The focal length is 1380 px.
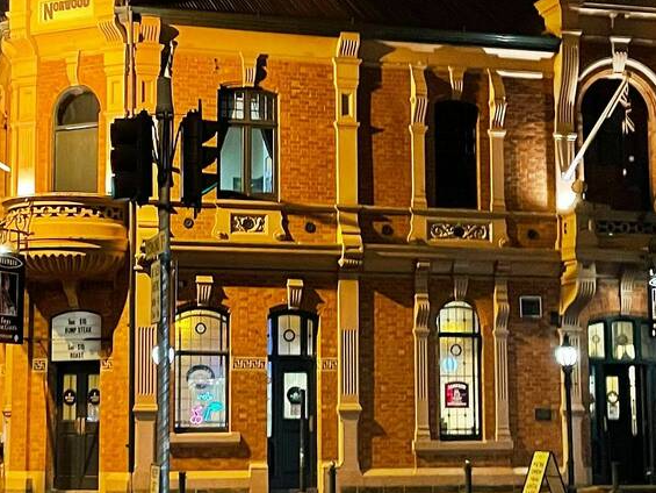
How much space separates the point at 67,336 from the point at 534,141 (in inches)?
390

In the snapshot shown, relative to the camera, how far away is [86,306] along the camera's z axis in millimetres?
25134

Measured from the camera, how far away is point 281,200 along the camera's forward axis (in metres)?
25.9

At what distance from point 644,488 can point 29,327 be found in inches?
476

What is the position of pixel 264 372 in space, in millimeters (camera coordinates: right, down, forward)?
(-1178, 2322, 25487)

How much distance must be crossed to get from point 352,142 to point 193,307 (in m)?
4.36

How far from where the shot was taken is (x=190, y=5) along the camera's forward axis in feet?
84.8

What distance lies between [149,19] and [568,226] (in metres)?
9.02

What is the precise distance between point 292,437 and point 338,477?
1.17 meters

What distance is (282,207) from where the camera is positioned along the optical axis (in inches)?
1014

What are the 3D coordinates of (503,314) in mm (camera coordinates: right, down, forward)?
(3382, 1310, 26758)

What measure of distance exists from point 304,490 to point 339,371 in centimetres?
315

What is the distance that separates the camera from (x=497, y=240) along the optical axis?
27.0 metres

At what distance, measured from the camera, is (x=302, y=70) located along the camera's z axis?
26245mm

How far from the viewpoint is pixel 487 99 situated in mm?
27314

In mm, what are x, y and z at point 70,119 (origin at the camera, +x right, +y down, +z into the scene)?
(-4856, -2395, 25900)

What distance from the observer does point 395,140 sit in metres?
26.7

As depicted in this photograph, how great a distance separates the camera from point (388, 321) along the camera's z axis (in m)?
26.4
